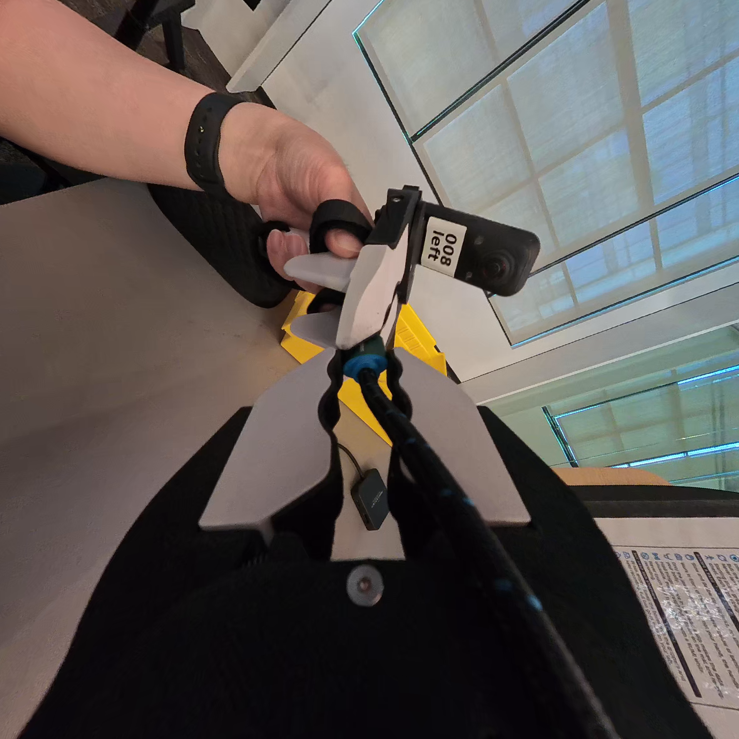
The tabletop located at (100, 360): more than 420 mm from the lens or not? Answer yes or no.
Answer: No.
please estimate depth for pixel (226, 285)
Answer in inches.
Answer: 14.0 in.
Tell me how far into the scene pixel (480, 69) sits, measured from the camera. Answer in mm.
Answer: 2098 mm.
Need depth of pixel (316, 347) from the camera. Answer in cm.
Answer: 38.2 cm.
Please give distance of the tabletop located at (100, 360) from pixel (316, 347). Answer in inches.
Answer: 8.0 in.
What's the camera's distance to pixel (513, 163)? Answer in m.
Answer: 2.414 m.
